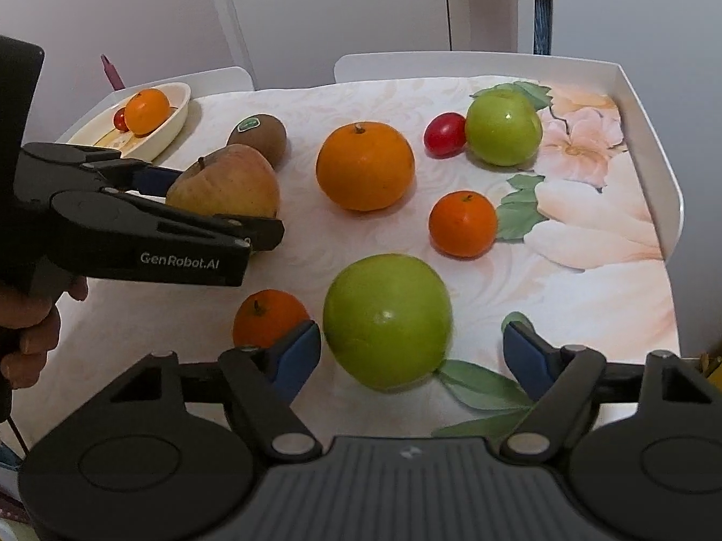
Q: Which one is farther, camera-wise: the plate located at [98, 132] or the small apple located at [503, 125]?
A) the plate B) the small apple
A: A
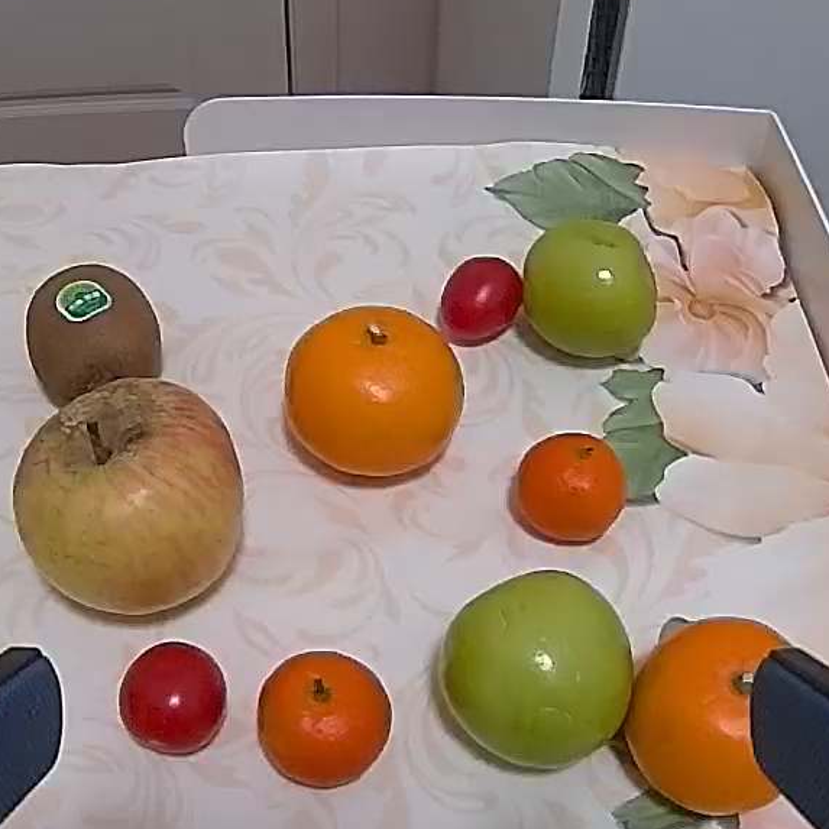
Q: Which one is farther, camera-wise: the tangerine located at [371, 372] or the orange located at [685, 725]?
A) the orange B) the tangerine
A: B
